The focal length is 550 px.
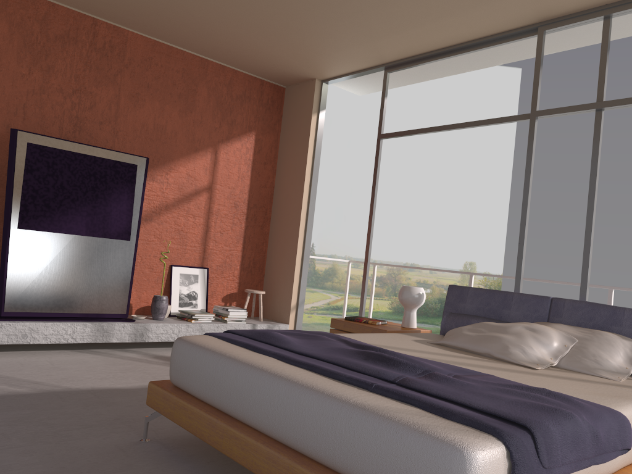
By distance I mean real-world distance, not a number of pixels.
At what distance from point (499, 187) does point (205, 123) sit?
19769 millimetres

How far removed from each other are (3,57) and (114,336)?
265 cm

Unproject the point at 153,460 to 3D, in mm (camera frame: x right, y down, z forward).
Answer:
(-776, 1065, 2612)

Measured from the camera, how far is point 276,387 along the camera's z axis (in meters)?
2.15

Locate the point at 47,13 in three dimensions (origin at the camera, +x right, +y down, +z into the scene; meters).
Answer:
(-2.47, -2.05, 5.03)

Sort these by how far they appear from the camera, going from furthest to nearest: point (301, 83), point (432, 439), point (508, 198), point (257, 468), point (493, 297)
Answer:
point (508, 198) > point (301, 83) > point (493, 297) > point (257, 468) > point (432, 439)

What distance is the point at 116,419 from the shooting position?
314 cm

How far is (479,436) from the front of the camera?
163cm

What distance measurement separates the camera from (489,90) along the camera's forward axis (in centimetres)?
2381

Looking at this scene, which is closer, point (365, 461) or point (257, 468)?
point (365, 461)

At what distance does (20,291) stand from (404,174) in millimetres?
20238

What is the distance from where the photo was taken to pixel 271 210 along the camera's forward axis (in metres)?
6.78

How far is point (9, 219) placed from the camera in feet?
14.8

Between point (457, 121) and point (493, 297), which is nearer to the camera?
point (493, 297)

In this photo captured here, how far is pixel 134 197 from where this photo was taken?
17.1 ft

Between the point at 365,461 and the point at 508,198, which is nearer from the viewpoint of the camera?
the point at 365,461

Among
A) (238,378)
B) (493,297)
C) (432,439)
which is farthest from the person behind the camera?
(493,297)

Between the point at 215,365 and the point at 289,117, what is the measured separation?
4.72 m

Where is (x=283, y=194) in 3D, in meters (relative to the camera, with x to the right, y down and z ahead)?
(-0.39, -0.52, 6.65)

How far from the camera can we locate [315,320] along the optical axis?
23.2 meters

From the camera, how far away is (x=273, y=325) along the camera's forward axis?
6.14 metres

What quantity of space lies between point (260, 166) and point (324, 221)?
1673cm

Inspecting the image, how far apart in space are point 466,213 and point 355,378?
22.4m
